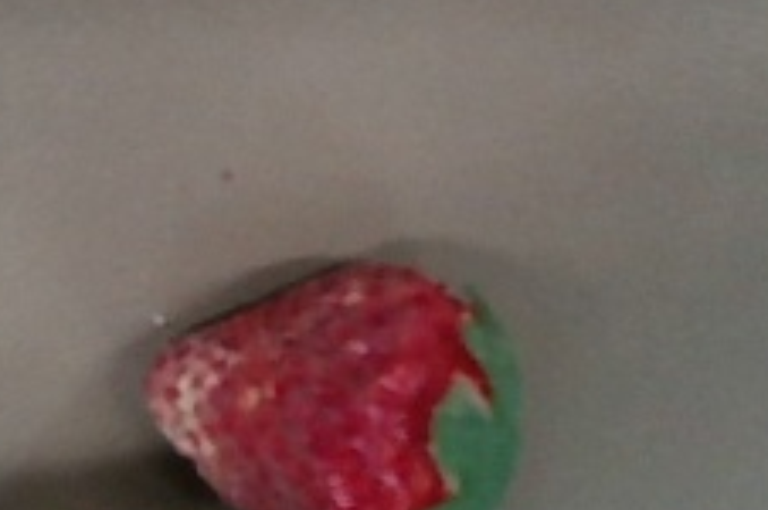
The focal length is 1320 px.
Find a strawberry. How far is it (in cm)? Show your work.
Pixel: (348, 406)
Opposite edges: (158, 419), (518, 419)
Apparent size = 518 - 158 = 360 px
Actual size ≈ 3.7 cm
Distance from the camera = focal length × actual size / apparent size = 1320 × 3.7 / 360 = 13.6 cm
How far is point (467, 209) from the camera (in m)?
0.140
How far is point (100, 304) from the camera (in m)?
0.140
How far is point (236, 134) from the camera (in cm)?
13.5
